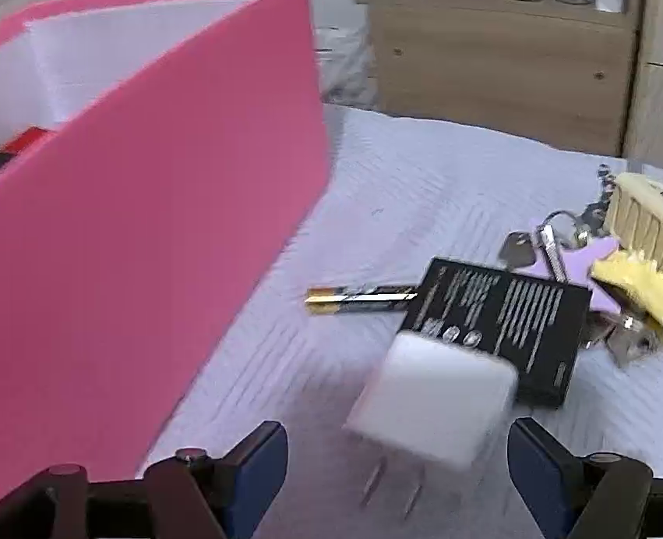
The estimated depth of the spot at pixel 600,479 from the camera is 8.4 cm.
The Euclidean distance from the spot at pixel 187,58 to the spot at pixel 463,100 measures 93.0 cm.
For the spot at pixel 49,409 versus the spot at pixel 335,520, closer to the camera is the spot at pixel 49,409.
